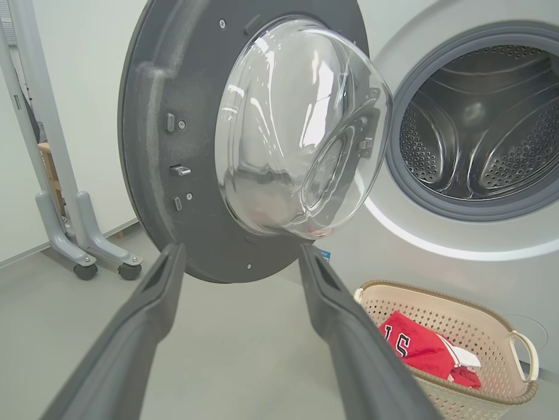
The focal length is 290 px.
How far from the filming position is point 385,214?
628 mm

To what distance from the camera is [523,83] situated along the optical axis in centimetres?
48.2

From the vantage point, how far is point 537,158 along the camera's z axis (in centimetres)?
52.3

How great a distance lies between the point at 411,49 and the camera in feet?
1.703

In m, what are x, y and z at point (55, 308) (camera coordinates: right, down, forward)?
(-0.446, 0.196, 0.507)

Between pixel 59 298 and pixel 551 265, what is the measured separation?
920mm

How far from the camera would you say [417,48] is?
516mm

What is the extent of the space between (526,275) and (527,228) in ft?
0.276

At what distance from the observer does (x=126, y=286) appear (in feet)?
2.011

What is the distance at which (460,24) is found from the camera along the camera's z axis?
0.480 meters

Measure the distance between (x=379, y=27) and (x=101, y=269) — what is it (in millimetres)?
762

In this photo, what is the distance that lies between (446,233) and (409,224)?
0.066 metres

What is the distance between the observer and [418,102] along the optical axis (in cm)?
55.5

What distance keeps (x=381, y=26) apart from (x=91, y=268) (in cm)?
76.1

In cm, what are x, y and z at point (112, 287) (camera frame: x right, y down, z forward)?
(-37.6, 17.6, 59.6)

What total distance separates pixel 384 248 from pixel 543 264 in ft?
0.850

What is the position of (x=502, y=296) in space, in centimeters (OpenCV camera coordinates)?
(40.9, 16.0, 55.3)

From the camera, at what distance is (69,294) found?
54.4 cm
